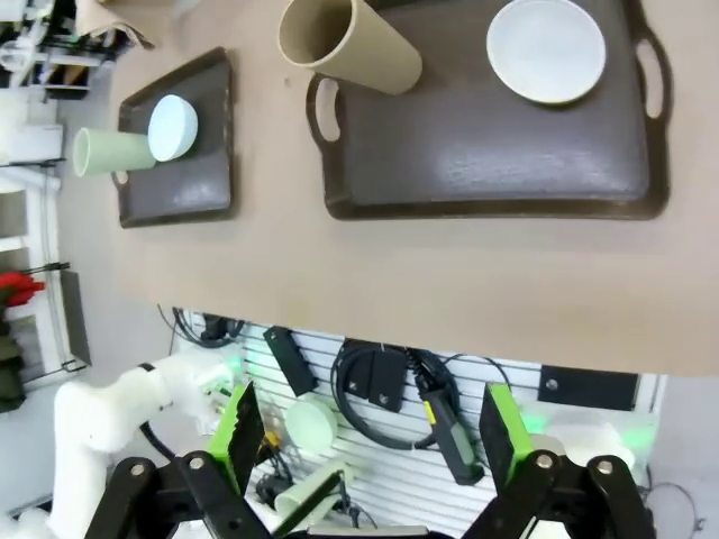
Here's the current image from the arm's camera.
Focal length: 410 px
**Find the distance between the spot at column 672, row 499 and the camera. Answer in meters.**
Roughly 1.040 meters from the viewpoint.

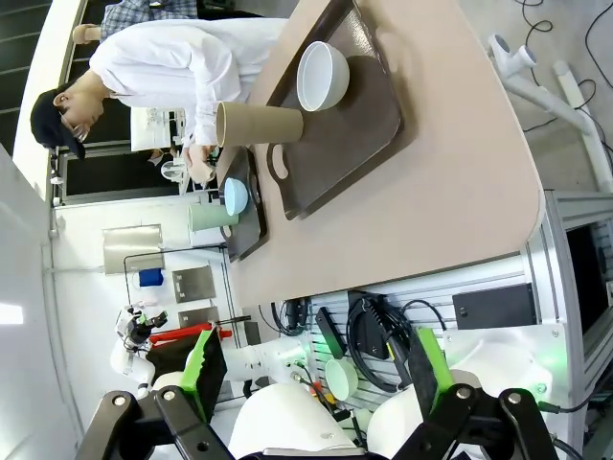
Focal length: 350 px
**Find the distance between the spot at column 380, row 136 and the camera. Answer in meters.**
Roughly 0.469 meters from the viewpoint.

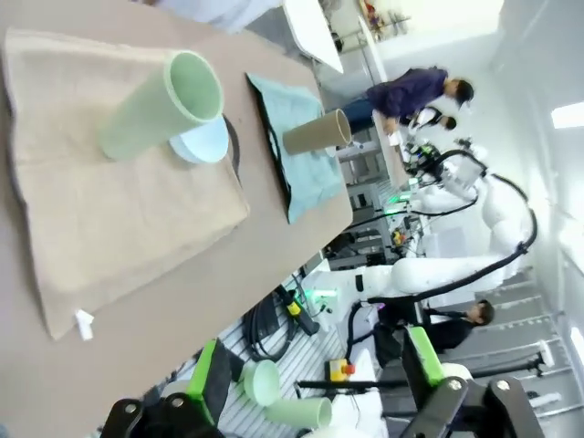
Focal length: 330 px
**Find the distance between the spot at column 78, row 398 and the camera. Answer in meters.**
Roughly 0.286 meters from the viewpoint.

